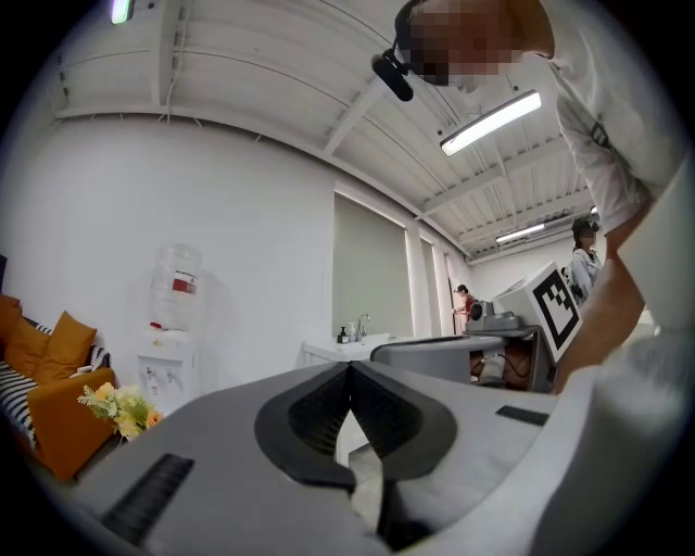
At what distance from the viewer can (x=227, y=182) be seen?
1.10 metres

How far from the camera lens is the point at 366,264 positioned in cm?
194.8

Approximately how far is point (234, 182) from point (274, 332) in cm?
130.3

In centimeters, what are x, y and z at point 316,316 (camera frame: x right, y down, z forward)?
(-26.0, 31.2, 133.1)

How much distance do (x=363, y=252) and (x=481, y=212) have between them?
2.84m

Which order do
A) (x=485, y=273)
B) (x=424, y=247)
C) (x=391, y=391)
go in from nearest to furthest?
1. (x=391, y=391)
2. (x=424, y=247)
3. (x=485, y=273)

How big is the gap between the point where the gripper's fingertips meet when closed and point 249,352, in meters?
1.19

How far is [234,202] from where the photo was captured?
1114 mm

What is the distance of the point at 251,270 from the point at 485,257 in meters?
5.49

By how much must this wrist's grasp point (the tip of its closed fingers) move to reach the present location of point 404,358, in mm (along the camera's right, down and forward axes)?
(35, 7, 3)

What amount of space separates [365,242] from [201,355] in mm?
1947

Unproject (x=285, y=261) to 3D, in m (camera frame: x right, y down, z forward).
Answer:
(-0.510, -0.145, 1.281)

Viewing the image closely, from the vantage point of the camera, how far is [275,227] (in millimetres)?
1288

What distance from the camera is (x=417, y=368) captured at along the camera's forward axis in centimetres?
10.7

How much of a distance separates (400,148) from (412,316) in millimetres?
2284

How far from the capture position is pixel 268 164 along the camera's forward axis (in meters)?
1.36

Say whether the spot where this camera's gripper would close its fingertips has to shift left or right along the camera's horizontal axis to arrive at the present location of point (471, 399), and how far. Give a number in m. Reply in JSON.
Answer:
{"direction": "right", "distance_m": 0.043}

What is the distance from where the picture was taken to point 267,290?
1153 mm

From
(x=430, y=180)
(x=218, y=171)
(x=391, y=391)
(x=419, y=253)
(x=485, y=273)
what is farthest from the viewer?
(x=485, y=273)

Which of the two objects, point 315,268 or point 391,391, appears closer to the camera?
point 391,391

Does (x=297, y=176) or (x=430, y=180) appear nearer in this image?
(x=297, y=176)

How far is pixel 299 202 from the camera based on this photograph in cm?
147.6

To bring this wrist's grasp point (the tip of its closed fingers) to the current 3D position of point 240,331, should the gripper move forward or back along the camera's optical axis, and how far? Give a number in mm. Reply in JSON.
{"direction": "forward", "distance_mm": 868}

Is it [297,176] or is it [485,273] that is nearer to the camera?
[297,176]

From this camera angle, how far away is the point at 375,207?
231.8 centimetres

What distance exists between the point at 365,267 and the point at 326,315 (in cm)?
80.6

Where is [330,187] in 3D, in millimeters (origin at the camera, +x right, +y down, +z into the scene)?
(-201, -1073, 1767)
